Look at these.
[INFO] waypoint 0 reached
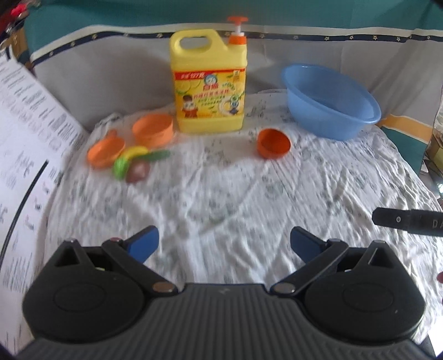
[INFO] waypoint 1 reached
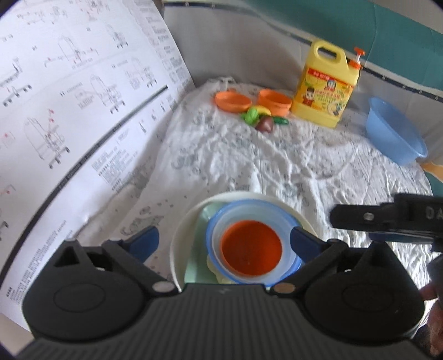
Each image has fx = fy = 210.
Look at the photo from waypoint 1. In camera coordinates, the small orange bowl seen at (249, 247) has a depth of 8.0 inches.
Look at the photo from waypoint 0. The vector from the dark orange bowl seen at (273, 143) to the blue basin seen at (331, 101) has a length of 12.0 inches.
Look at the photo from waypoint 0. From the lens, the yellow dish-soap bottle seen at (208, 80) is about 14.1 inches away.
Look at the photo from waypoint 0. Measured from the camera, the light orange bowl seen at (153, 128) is 17.2 inches away.
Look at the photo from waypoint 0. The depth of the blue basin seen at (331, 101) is 20.5 inches.
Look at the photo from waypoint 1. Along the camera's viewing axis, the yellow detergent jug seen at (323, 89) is 17.6 inches out.
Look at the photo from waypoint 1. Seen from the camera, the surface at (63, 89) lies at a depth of 8.9 inches.
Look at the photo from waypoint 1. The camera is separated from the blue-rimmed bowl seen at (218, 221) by 8.3 inches.
